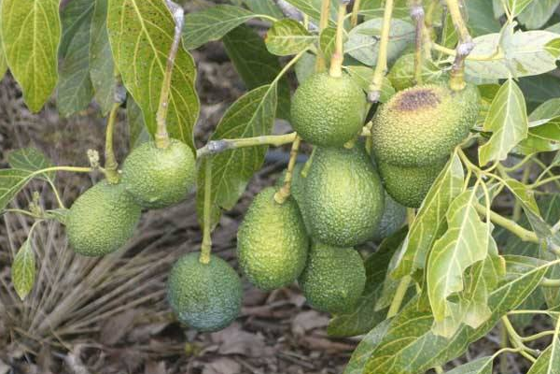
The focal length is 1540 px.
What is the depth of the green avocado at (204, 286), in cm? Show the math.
Edges: (199, 252), (199, 330)
Physical span ≈ 7.6 cm
Span in pixels = 330 − 252 = 78 px
Depth = focal length × physical span ÷ span in pixels = 1540 × 7.6 ÷ 78 = 150.1 cm
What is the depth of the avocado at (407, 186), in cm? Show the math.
Edges: (377, 164), (445, 164)
Physical span ≈ 5.7 cm
Span in pixels = 445 − 377 = 68 px
Depth = focal length × physical span ÷ span in pixels = 1540 × 5.7 ÷ 68 = 129.1 cm
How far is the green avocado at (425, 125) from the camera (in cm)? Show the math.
Edges: (372, 121), (476, 121)
Physical span ≈ 8.2 cm
Span in pixels = 476 − 372 = 104 px
Depth = focal length × physical span ÷ span in pixels = 1540 × 8.2 ÷ 104 = 121.4 cm
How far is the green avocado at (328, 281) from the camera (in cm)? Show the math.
Edges: (331, 246), (331, 313)
Physical span ≈ 6.1 cm
Span in pixels = 313 − 246 = 67 px
Depth = focal length × physical span ÷ span in pixels = 1540 × 6.1 ÷ 67 = 140.2 cm
